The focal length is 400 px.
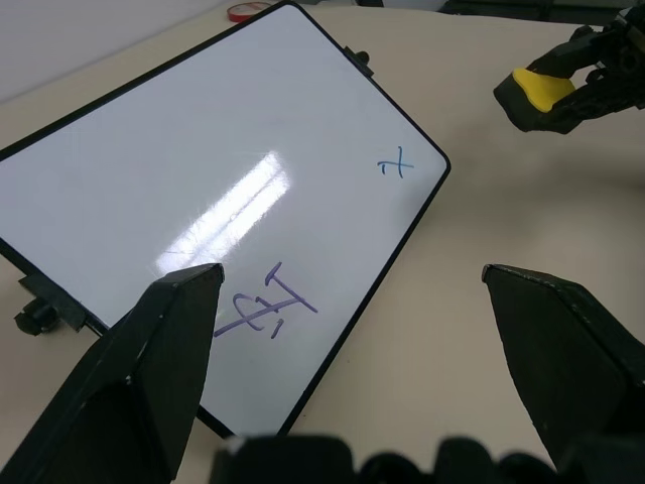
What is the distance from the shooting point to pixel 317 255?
0.264m

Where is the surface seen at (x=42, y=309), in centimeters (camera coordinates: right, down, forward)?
(-12.8, 2.9, 17.8)

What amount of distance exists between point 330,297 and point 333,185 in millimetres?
87

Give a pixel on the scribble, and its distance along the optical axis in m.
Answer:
(263, 304), 0.233 m

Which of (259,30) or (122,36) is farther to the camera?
(122,36)

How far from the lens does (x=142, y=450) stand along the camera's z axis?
0.066 meters

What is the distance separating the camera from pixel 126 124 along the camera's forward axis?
232 mm

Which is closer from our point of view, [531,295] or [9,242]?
[531,295]

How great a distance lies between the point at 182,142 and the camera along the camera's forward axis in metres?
0.245

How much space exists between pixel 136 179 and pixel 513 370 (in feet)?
0.688

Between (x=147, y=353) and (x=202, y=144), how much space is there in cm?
21.1

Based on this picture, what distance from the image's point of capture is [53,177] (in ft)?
0.662

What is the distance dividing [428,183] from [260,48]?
0.584ft

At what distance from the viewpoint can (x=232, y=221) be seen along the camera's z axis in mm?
242

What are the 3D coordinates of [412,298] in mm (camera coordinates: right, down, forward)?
(63, 38, 280)

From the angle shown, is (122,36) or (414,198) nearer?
(414,198)

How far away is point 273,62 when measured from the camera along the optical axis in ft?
1.018

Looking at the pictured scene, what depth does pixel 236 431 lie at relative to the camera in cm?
20.3
